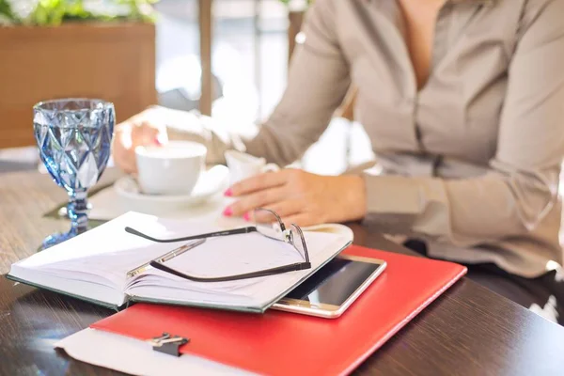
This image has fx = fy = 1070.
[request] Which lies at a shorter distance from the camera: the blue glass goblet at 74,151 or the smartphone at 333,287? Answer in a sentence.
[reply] Between the blue glass goblet at 74,151 and the smartphone at 333,287, the lens is nearest to the smartphone.
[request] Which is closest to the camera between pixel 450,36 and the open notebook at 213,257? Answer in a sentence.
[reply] Of pixel 450,36 and the open notebook at 213,257, nearest the camera position is the open notebook at 213,257.
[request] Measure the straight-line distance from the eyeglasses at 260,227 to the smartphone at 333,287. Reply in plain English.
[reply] Straight-line distance, the eyeglasses at 260,227 to the smartphone at 333,287: 121 millimetres.
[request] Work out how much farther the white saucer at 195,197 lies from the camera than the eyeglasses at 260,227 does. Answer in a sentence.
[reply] Along the optical axis, the white saucer at 195,197 is offset behind the eyeglasses at 260,227 by 172 millimetres.
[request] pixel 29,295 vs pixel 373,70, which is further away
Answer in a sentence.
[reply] Of pixel 29,295 and pixel 373,70, the one farther from the camera is pixel 373,70.
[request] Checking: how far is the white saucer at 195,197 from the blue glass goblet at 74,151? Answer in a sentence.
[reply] The distance separating the white saucer at 195,197 and the blue glass goblet at 74,151 is roughly 158 millimetres.
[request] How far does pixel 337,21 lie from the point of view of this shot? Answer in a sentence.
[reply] In camera coordinates, pixel 337,21 has a depth of 1485 millimetres.
